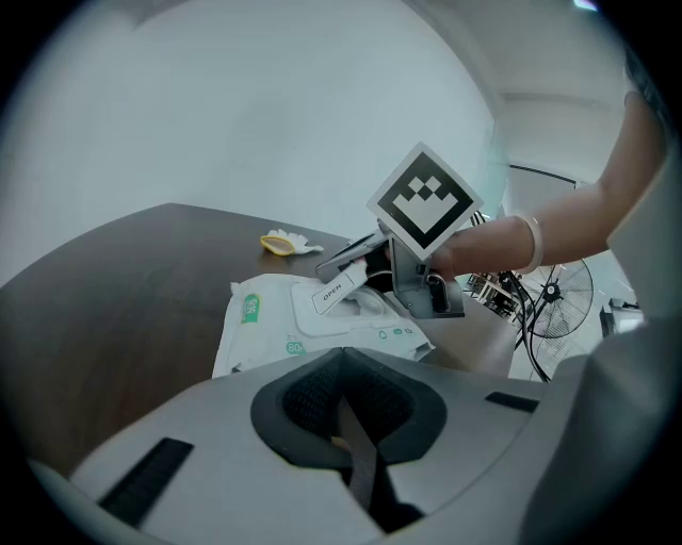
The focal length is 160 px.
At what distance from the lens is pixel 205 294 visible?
0.156m

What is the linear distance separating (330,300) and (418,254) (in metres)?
0.086

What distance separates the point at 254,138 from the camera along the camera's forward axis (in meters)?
0.492

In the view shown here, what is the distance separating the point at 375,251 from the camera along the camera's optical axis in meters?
0.165

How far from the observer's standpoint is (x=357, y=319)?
138mm

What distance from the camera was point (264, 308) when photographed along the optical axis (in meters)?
0.123

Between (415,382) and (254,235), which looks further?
(254,235)

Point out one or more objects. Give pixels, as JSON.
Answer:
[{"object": "fan stand", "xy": [553, 310]}]

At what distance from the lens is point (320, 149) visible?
62.4 cm

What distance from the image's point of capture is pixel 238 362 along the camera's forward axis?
0.093 meters

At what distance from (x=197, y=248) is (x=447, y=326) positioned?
1.679 ft

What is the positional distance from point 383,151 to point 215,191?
0.843 meters

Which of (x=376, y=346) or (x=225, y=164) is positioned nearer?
(x=376, y=346)

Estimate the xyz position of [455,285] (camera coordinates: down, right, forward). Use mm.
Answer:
(17, 143, 180)

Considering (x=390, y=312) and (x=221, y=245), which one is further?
(x=221, y=245)

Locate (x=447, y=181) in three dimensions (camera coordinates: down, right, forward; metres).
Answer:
(-0.068, 0.078, 0.099)

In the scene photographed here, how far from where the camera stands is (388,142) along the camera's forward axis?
0.735 metres

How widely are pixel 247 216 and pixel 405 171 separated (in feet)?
2.181
